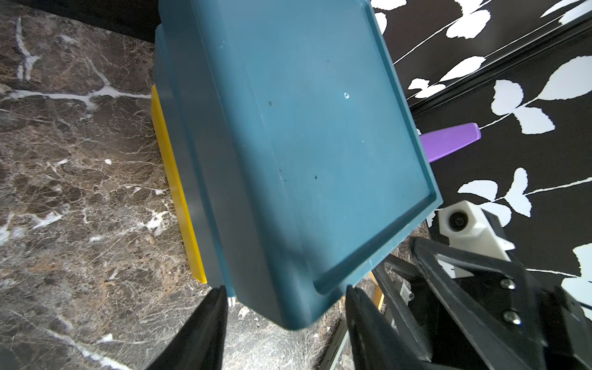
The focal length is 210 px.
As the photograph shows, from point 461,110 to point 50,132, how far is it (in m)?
0.897

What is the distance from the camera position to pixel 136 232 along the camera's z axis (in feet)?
0.791

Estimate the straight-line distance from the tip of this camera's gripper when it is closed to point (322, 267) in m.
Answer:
0.019

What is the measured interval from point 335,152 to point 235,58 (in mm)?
72

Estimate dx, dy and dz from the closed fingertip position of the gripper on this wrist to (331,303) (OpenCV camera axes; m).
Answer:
(0.019, 0.003, 0.001)

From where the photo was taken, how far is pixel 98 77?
256 mm

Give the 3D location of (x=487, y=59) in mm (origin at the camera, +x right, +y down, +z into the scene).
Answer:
(514, -294, 540)

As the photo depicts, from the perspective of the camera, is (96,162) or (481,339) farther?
(96,162)

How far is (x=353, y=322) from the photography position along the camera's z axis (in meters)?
0.088

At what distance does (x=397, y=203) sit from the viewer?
0.505 ft

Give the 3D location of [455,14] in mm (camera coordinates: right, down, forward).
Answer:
(309, -290, 387)

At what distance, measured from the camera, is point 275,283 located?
8.8 centimetres

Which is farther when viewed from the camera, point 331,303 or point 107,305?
point 107,305

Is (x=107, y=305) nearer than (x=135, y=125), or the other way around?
(x=107, y=305)

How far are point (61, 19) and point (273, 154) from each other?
350 mm

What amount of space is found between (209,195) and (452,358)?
185 mm

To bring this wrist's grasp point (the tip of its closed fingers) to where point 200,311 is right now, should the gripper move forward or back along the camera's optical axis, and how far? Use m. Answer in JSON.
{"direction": "back", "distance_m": 0.022}

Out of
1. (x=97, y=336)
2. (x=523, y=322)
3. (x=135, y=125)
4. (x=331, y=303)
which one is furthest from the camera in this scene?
(x=135, y=125)

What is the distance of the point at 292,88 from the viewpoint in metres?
0.119

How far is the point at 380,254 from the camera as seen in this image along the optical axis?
0.406 ft

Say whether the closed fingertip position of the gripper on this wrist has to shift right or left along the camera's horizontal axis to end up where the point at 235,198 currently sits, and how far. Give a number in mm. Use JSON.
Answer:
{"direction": "left", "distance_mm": 28}

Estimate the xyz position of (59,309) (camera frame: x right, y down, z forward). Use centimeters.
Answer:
(-21.8, 11.5, 19.5)

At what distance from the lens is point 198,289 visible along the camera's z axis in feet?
0.859

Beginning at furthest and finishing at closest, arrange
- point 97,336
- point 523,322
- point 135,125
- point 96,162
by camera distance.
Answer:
point 135,125 > point 96,162 > point 97,336 > point 523,322

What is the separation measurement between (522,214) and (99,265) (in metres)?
0.873

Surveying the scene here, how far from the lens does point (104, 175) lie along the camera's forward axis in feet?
0.779

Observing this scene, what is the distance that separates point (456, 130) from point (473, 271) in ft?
1.492
